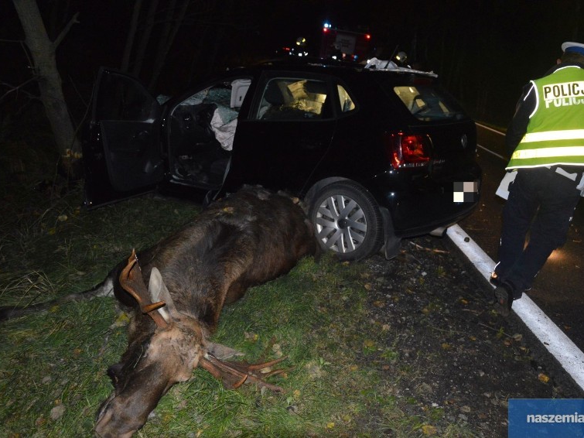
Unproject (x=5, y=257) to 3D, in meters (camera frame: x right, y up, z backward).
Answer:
(-2.97, -0.40, -4.70)

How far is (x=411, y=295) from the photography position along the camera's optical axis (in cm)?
423

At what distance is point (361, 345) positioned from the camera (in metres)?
3.51

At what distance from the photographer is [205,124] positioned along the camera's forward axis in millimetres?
6113

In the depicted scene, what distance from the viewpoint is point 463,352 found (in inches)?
137

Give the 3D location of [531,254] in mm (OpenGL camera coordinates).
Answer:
(2125, -313, -3973)

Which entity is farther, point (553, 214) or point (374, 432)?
point (553, 214)

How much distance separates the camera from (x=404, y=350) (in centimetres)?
348

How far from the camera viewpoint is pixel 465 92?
39305 mm

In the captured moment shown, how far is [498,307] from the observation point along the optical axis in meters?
3.97

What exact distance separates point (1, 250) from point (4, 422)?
2572 mm

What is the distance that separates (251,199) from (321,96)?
135 cm

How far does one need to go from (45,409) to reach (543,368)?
11.4 feet

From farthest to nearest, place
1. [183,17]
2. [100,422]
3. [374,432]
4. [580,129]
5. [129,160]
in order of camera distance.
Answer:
[183,17], [129,160], [580,129], [374,432], [100,422]

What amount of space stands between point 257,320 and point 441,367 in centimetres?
148

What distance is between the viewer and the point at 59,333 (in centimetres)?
349

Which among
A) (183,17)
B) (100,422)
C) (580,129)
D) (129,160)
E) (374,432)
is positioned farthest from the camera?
(183,17)

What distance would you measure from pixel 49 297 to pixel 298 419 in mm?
2494

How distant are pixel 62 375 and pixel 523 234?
12.9 ft

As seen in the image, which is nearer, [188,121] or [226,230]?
[226,230]

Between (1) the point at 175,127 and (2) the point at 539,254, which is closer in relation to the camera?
(2) the point at 539,254

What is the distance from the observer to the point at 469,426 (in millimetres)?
2839

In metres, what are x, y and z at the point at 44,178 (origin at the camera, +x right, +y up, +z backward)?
(-3.70, 0.61, -6.78)
